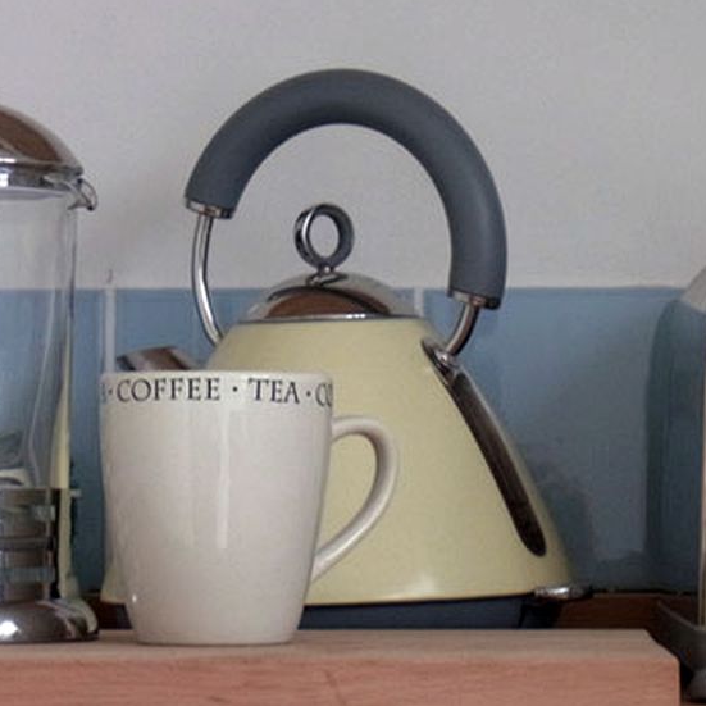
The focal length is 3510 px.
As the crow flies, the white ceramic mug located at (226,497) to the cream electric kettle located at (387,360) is 0.2 m.
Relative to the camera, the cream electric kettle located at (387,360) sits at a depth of 1.6 m.
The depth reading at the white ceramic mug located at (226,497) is 1.4 m.
